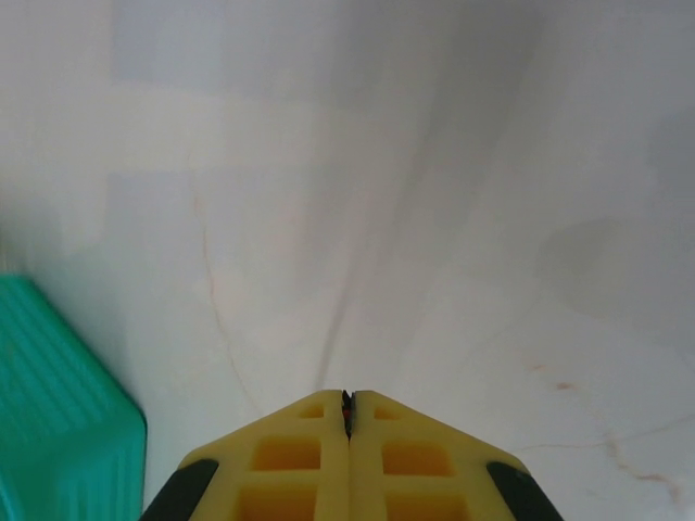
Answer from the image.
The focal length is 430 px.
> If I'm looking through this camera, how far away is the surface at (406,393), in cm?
18.8 centimetres.
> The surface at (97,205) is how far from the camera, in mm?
342 millimetres.
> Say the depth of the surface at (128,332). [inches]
13.8 inches.
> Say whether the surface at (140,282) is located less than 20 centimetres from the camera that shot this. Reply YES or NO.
NO.
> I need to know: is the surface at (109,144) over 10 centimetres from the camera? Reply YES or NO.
YES.
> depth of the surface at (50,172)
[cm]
38.8 centimetres.
